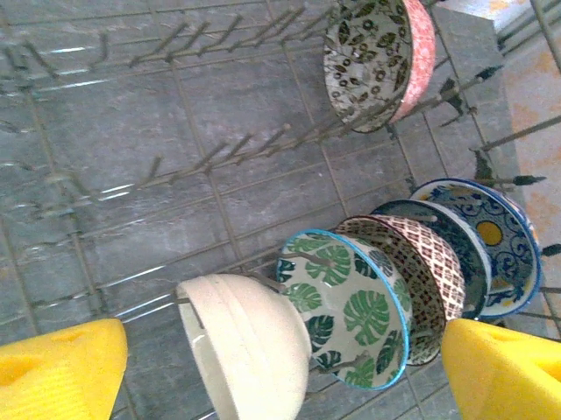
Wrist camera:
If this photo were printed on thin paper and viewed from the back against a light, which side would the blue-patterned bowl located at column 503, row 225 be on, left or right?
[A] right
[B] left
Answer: [B]
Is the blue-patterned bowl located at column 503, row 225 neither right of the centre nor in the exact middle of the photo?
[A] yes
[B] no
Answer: [B]
